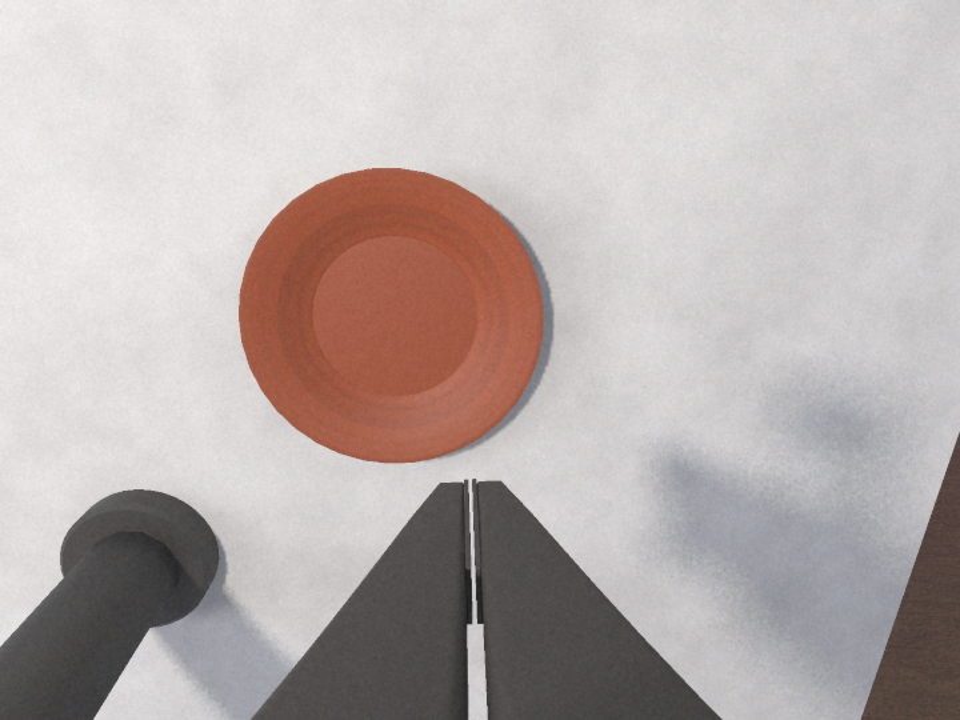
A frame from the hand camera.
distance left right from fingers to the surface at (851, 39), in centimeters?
21.2 right
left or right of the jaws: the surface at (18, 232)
left
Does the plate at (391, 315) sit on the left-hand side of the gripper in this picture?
yes
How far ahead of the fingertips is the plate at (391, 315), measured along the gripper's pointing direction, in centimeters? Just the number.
24.5
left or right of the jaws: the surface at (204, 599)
left
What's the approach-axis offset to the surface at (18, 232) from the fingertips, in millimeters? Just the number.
244
